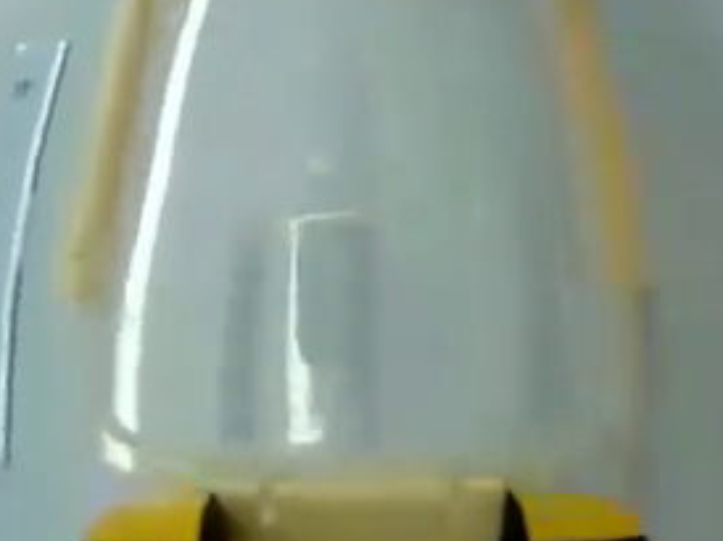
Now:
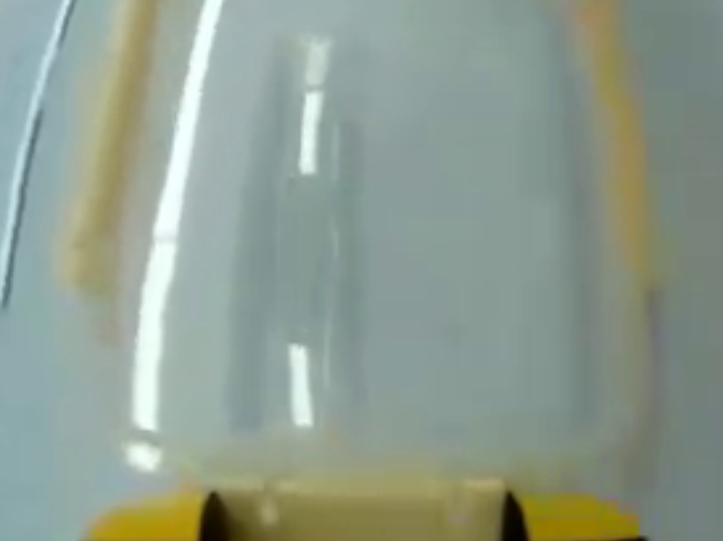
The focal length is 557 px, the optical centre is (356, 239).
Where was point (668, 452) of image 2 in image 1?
out of view
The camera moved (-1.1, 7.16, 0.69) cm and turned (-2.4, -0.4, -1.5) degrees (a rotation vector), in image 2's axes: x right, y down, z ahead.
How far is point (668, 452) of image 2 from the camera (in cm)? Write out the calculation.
Same point in image 1: out of view, so can't triangulate
Depth ~ 18.4 cm
